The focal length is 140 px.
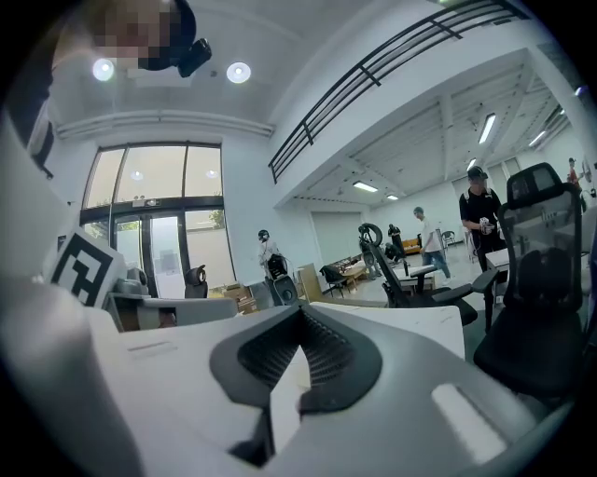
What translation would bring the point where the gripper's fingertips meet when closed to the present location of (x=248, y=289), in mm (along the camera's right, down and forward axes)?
(-907, 879, 2227)

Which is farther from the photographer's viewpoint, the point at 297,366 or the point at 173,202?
the point at 173,202

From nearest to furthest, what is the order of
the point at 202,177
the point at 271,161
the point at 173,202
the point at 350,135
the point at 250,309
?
1. the point at 350,135
2. the point at 250,309
3. the point at 173,202
4. the point at 202,177
5. the point at 271,161

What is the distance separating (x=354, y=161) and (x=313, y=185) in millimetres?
1186

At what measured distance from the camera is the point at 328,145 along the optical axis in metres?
1.936

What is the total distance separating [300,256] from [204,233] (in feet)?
7.814

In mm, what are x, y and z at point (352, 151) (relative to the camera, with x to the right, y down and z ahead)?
(940, -1549, 2235)

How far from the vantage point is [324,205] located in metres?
4.640

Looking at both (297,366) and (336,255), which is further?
(336,255)

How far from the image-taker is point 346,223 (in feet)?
17.038

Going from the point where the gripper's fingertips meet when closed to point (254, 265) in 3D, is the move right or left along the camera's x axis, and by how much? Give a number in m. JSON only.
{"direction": "left", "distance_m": 1.001}

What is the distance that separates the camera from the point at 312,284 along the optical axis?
3548 millimetres

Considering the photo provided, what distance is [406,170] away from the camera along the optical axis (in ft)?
9.980

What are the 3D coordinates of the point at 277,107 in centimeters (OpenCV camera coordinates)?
(-59.1, -338.9, 289.2)

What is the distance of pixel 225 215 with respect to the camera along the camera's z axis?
9.721ft

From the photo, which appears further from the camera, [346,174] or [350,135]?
[346,174]

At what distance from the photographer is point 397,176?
3396 mm

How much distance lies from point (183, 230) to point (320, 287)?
3.597m

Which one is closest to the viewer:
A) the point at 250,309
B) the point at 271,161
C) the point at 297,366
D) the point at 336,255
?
the point at 297,366

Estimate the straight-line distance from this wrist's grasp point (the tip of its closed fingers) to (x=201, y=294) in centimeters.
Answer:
114.6

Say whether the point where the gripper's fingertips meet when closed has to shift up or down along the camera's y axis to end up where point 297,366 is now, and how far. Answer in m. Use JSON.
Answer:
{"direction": "down", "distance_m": 0.296}

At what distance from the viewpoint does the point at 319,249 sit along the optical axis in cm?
408.2

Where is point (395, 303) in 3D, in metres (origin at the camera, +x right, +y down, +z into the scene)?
(0.668, 0.464, 0.818)

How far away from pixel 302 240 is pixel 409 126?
11.204 feet

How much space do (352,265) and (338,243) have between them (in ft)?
2.881

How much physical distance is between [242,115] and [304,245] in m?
4.150

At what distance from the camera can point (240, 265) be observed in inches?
111.33
